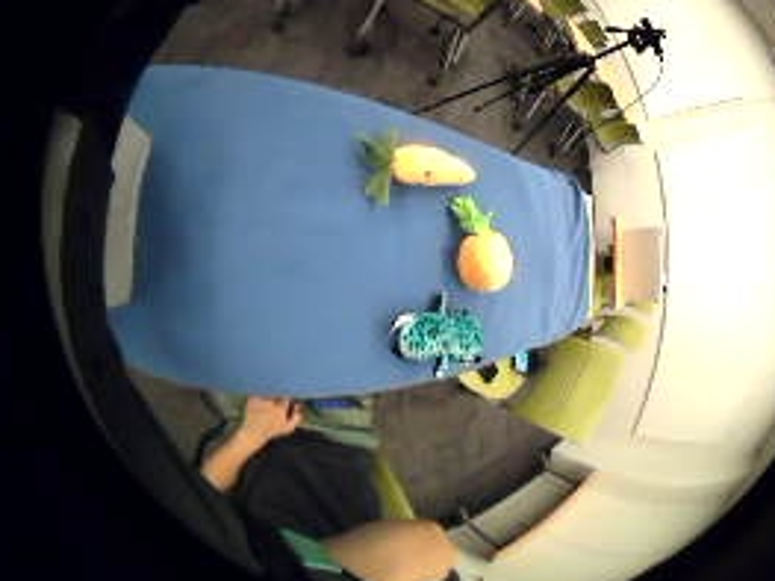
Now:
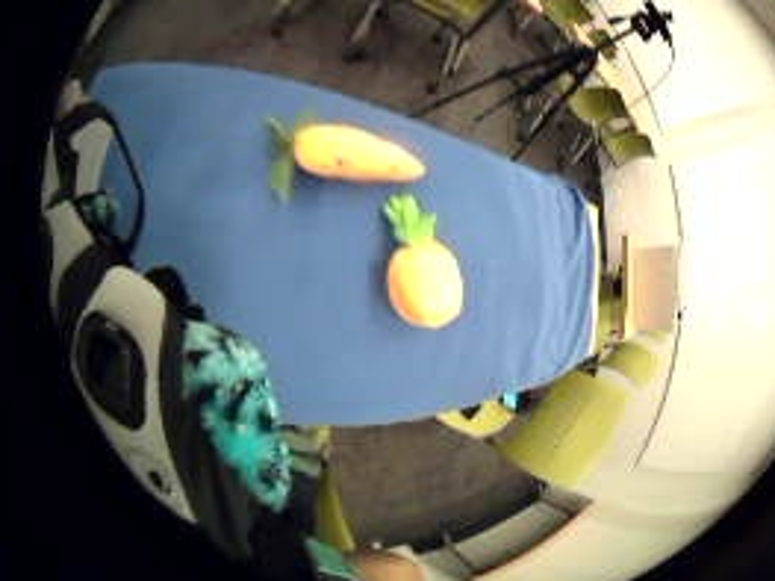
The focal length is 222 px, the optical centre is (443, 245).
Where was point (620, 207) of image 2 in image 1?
[608, 191]
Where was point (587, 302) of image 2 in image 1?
[585, 276]
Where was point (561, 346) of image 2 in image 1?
[568, 310]
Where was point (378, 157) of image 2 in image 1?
[451, 169]
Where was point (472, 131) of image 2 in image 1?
[473, 121]
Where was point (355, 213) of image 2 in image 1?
[426, 210]
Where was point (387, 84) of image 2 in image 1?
[391, 79]
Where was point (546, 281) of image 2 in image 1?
[556, 258]
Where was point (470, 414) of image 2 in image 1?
[488, 376]
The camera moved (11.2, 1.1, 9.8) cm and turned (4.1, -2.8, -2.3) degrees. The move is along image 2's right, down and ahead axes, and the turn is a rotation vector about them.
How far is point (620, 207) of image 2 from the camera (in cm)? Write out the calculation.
In image 1: (608, 191)
Lens distortion: too large to triangulate
Estimated depth ≈ 200.2 cm
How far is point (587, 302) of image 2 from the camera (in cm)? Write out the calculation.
In image 1: (585, 276)
Lens distortion: too large to triangulate
Estimated depth ≈ 54.7 cm
